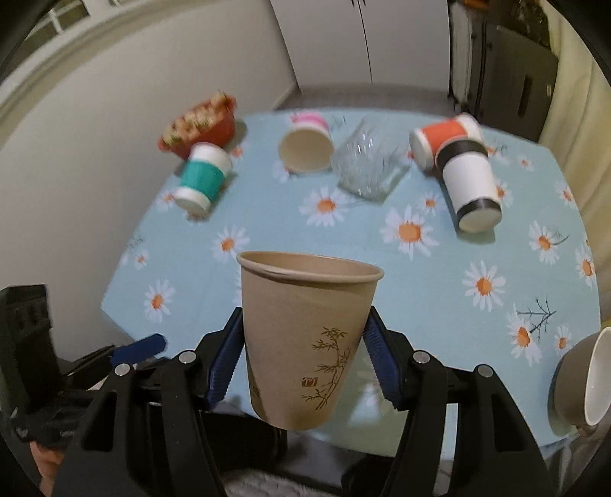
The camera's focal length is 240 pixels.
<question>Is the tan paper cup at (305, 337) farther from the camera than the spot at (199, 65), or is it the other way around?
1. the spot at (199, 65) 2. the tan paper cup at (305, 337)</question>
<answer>1</answer>
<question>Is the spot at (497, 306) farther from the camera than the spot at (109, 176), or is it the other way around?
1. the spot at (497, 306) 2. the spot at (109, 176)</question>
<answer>2</answer>
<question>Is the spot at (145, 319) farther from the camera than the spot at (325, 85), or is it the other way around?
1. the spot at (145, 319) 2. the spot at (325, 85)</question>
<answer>2</answer>
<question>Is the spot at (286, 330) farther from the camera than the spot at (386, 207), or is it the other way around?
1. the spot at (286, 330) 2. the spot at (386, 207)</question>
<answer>2</answer>
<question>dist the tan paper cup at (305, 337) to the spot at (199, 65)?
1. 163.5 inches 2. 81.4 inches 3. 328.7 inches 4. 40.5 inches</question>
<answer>4</answer>
